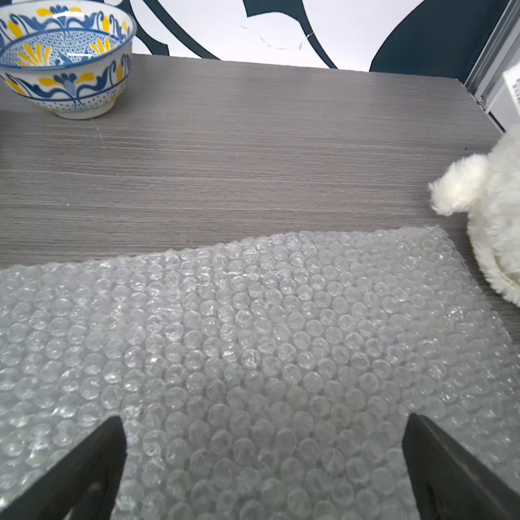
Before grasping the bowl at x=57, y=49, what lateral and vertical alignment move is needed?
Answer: Left 209 mm and up 133 mm
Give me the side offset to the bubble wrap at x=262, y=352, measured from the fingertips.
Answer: Left 7 mm
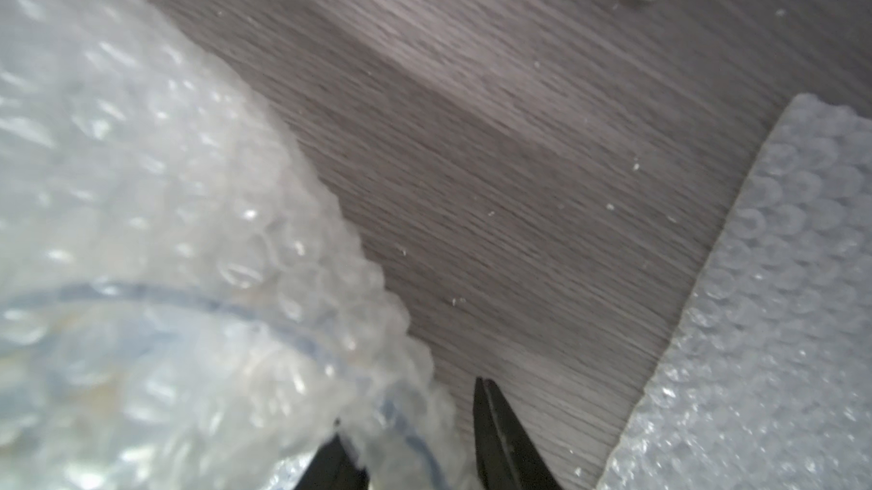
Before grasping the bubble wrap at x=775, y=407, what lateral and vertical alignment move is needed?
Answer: Right 117 mm and down 19 mm
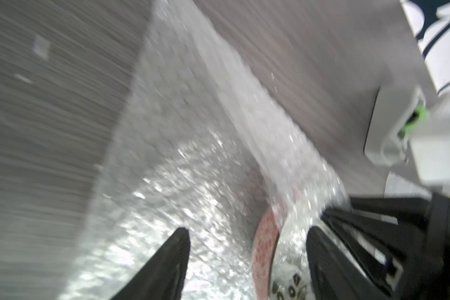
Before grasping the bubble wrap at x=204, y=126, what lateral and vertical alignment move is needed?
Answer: Left 30 mm and up 29 mm
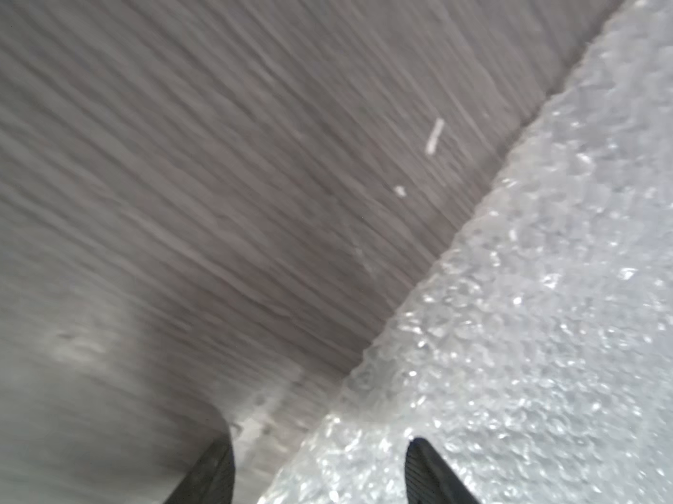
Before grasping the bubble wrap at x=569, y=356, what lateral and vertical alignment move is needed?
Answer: Right 101 mm and up 6 mm
